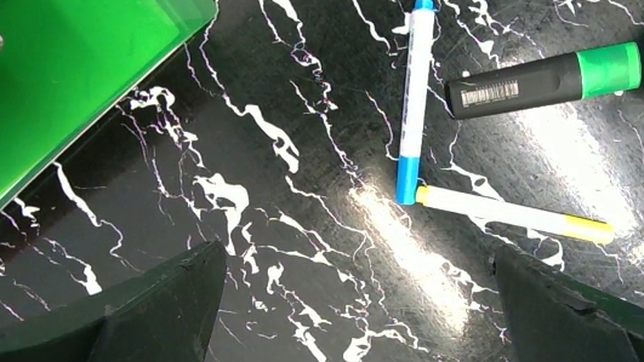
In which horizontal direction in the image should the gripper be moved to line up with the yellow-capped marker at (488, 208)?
right
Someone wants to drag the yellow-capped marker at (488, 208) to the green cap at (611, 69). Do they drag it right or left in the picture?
right
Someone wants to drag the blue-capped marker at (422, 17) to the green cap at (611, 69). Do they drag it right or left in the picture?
right
